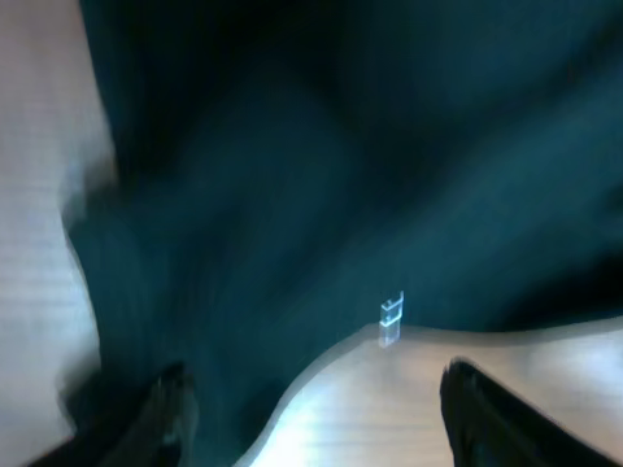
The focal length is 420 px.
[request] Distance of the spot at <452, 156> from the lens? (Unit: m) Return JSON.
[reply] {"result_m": 0.197}
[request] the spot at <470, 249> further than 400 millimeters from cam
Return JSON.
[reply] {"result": false}
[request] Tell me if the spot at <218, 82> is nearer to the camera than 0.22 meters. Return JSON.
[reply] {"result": true}
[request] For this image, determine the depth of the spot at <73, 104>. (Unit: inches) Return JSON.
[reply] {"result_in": 6.2}
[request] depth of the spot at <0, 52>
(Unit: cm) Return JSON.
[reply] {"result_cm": 14.7}
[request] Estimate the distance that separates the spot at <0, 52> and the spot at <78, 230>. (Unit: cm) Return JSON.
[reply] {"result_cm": 6.7}
